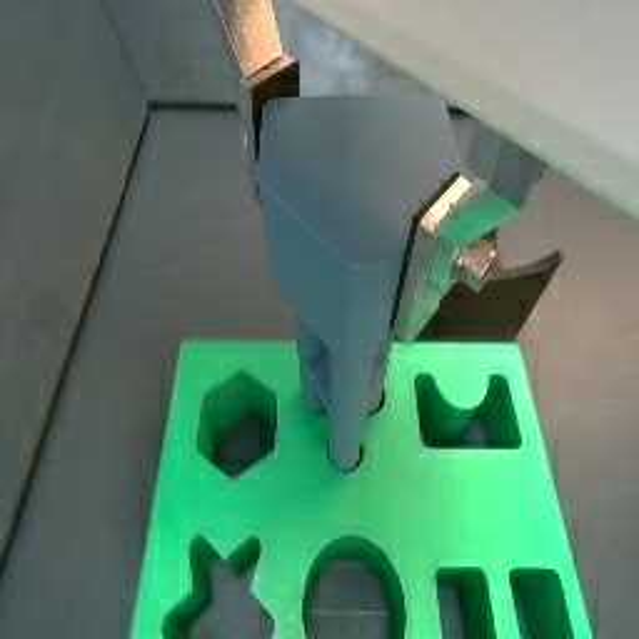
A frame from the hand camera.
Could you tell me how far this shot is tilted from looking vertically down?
35°
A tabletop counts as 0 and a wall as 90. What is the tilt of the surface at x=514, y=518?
1°
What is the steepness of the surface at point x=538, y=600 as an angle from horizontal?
87°
